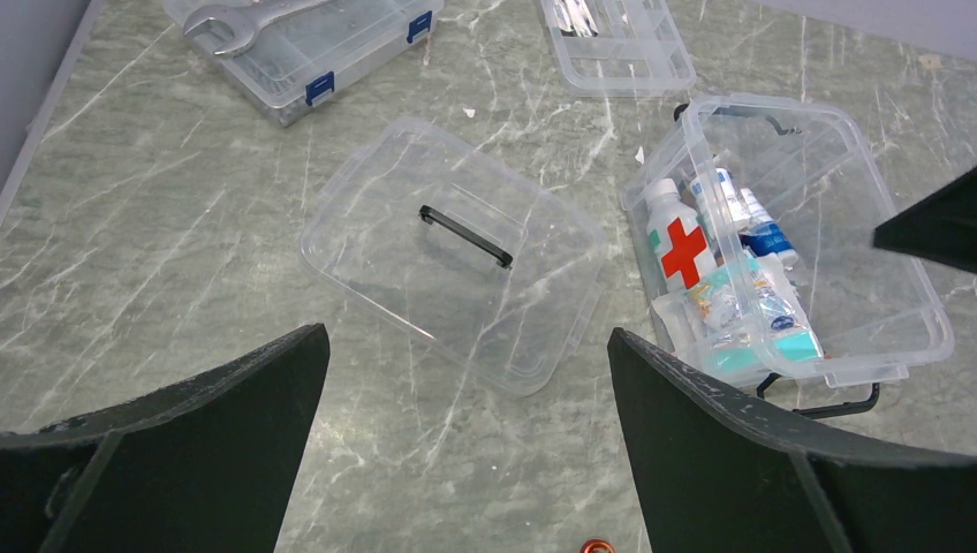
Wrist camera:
From the camera's view, which side of the gripper is the medicine kit not on, left or right?
=> left
If an object at the centre and the medicine kit were listed from left to right, would the medicine kit be listed before or after the centre object?
=> after
